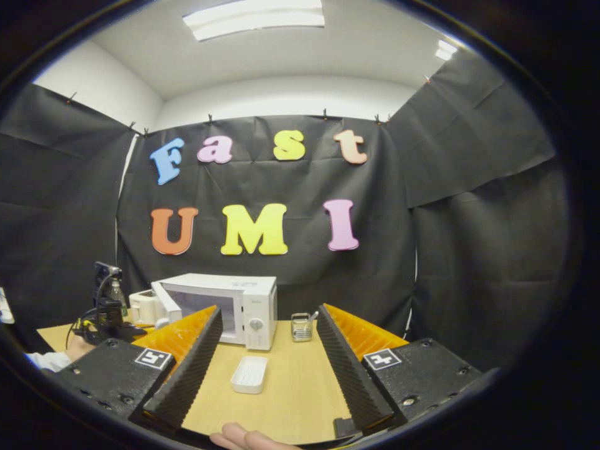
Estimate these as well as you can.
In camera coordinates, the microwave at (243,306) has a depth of 53.7 centimeters.
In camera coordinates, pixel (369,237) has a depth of 107.7 centimeters.
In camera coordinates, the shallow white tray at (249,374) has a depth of 34.8 centimeters.
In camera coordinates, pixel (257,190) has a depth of 111.6 centimeters.
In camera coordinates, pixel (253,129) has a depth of 120.0 centimeters.
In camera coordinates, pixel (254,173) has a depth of 113.1 centimeters.
